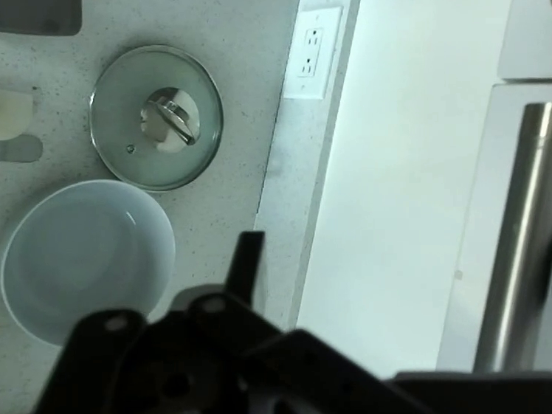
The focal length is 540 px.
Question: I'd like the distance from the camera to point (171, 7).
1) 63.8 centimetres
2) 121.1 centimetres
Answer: 1

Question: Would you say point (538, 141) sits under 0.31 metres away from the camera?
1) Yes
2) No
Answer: 1

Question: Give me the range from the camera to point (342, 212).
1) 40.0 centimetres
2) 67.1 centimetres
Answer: 2

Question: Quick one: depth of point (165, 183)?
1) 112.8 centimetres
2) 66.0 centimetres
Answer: 2

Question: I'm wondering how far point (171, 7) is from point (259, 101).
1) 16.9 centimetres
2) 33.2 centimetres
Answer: 1

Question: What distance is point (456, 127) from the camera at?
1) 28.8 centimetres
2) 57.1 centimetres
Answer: 2

